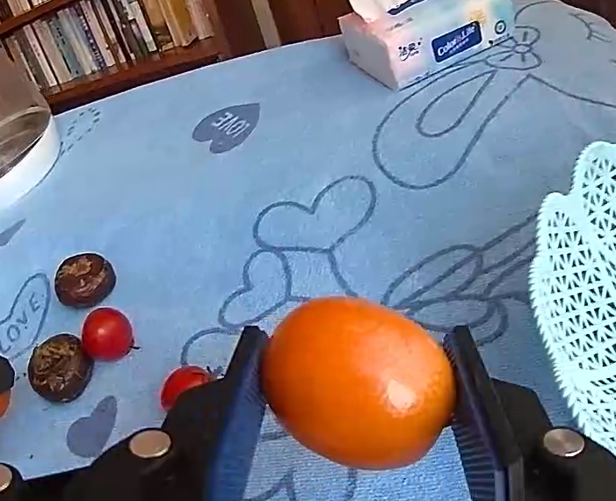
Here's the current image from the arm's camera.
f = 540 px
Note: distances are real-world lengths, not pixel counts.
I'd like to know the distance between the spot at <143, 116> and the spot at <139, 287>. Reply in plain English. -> As the crow flies, the spot at <143, 116> to the spot at <139, 287> is 25.2 cm.
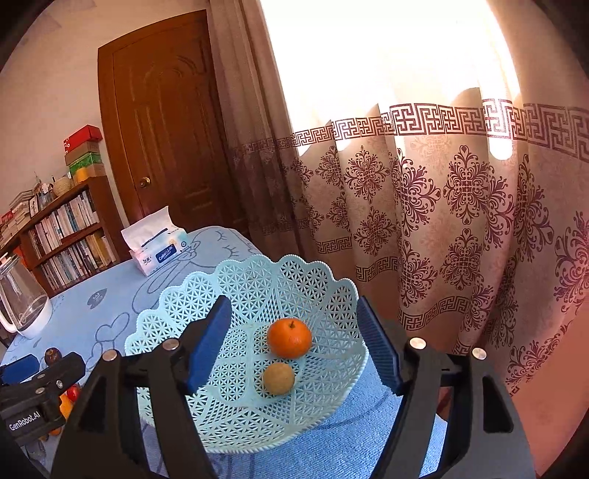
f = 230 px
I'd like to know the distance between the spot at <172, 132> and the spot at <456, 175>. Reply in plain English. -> As the crow flies, the spot at <172, 132> to the spot at <456, 175> is 142.9 cm.
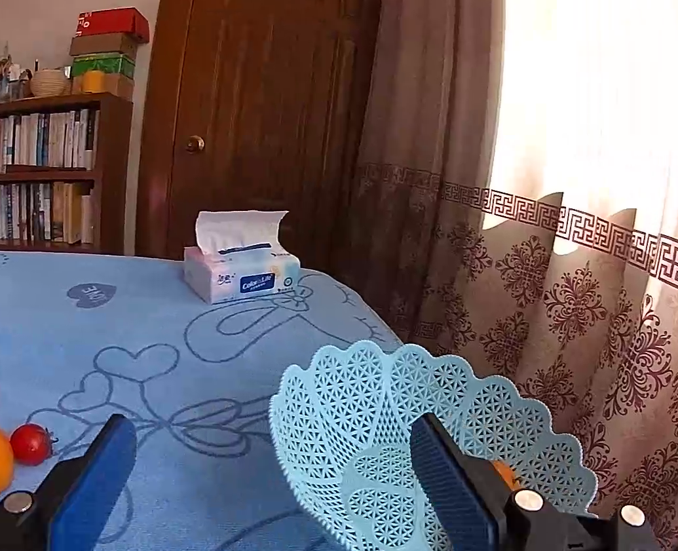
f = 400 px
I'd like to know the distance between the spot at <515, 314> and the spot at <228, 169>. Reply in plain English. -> As the crow flies, the spot at <515, 314> to the spot at <228, 169> is 107.5 cm.
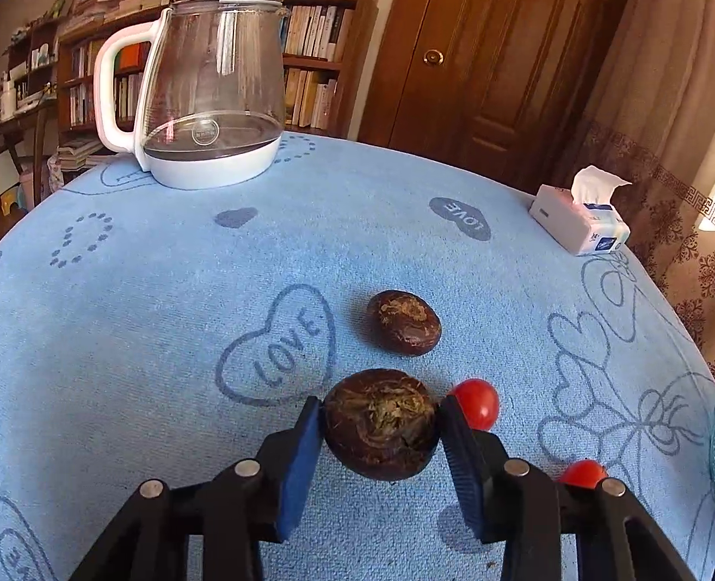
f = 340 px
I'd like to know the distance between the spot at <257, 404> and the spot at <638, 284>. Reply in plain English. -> As the crow flies, the spot at <257, 404> to the spot at <638, 284> is 45.1 cm.
